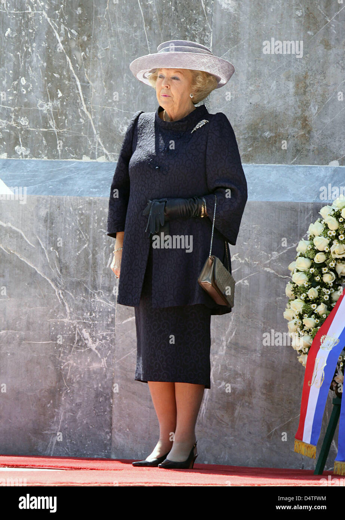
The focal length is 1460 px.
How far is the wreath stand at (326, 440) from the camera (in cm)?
735.5
